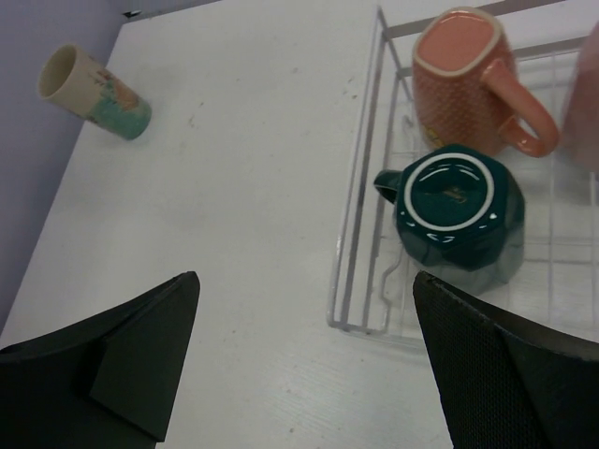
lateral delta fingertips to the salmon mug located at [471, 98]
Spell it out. Eleven centimetres right
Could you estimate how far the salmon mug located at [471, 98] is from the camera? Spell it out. Twenty-four centimetres
